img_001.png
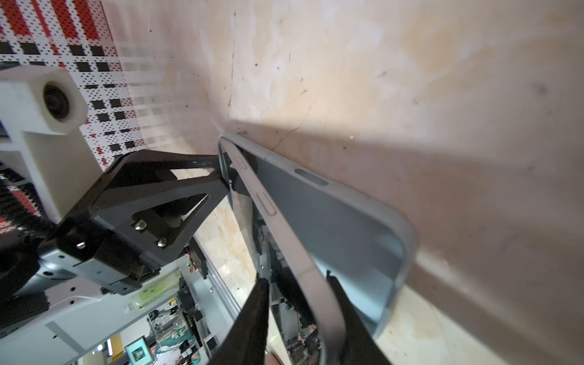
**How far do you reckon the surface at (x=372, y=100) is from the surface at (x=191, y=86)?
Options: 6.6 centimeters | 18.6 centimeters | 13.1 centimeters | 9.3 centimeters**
18.6 centimeters

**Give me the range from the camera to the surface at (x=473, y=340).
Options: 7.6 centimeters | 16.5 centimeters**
7.6 centimeters

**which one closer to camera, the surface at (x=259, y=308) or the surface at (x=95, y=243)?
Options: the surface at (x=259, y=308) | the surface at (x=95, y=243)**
the surface at (x=259, y=308)

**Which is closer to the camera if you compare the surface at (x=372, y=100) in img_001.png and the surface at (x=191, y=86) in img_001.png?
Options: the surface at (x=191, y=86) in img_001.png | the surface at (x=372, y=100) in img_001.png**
the surface at (x=372, y=100) in img_001.png

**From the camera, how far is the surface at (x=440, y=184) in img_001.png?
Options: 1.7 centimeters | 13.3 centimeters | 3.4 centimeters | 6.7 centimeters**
6.7 centimeters

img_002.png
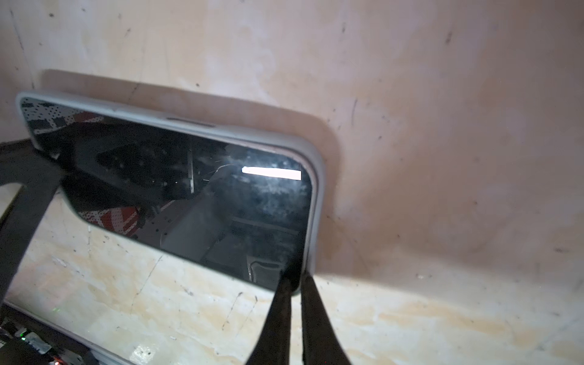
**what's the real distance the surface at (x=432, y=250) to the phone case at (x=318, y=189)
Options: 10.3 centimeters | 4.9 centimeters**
4.9 centimeters

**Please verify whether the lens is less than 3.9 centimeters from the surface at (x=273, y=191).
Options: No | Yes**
No

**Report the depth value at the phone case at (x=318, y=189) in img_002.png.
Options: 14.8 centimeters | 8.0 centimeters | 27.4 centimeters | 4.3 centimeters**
8.0 centimeters

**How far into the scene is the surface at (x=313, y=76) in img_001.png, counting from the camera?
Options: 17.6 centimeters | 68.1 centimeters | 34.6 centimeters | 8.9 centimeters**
8.9 centimeters

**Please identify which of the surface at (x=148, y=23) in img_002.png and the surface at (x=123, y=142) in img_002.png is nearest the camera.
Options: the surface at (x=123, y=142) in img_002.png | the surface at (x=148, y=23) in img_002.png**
the surface at (x=148, y=23) in img_002.png

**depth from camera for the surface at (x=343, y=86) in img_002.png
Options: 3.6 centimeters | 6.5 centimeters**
6.5 centimeters

